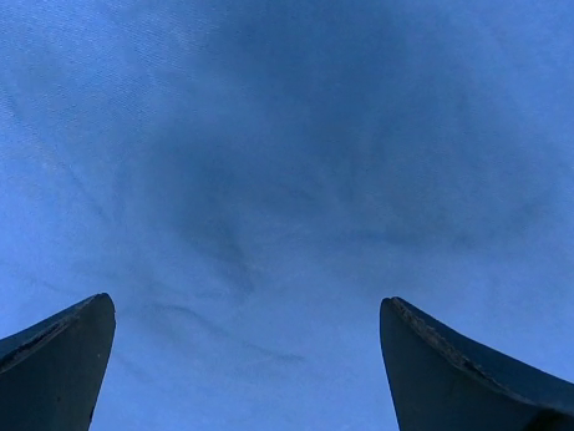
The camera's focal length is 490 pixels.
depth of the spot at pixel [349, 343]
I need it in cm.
19.8 cm.
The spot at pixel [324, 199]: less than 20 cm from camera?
yep
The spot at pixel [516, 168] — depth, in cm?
The spot at pixel [516, 168] sits about 15.6 cm away.
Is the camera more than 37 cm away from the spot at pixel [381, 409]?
nope
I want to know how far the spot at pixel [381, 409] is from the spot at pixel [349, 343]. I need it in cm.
I get 4.3 cm.
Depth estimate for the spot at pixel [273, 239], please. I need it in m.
0.176 m, roughly.
